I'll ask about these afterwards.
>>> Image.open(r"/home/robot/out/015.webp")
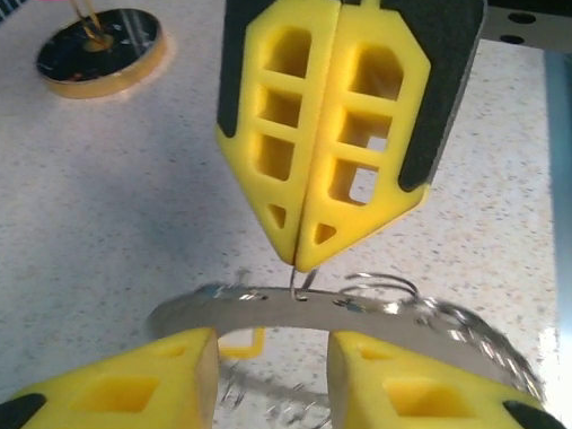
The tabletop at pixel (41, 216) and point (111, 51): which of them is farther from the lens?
point (111, 51)

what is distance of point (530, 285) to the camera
0.308 m

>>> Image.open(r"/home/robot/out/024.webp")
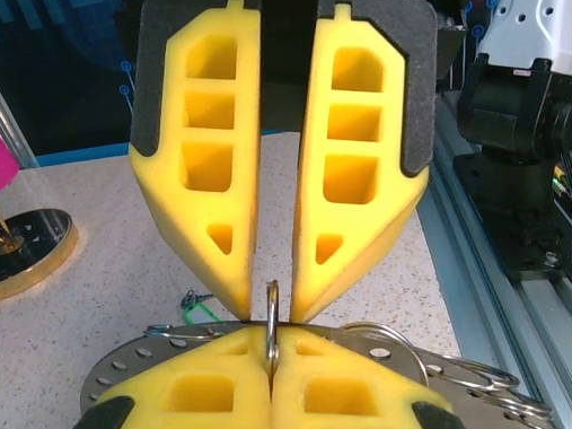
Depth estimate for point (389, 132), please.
0.089 m

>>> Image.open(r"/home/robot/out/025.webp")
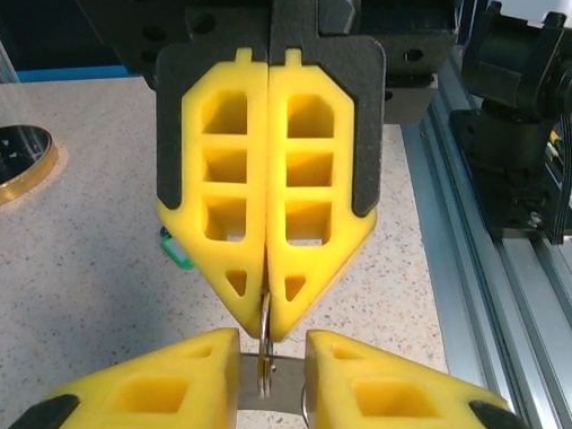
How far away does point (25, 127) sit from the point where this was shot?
0.547 m

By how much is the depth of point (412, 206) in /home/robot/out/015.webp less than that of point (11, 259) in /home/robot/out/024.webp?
0.406 m

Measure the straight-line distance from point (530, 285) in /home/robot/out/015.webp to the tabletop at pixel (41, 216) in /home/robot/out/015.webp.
0.398 m

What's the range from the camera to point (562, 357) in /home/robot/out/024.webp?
0.318 m

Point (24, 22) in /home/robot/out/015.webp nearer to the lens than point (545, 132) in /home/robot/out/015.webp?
no

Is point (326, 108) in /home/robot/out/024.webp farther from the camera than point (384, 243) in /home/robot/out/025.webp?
no

